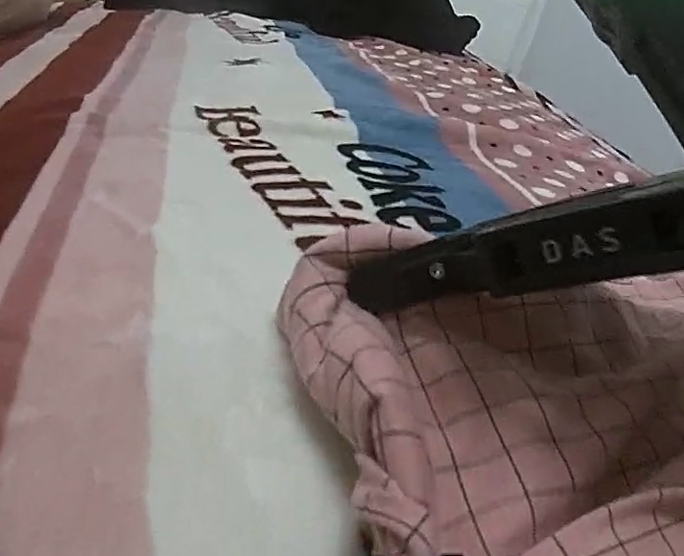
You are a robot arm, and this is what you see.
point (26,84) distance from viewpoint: 48.6 centimetres.
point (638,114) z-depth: 213.2 centimetres.
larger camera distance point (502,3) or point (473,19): Point (502,3).
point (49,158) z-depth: 33.1 centimetres.
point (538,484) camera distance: 15.3 centimetres.
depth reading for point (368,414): 15.1 centimetres.
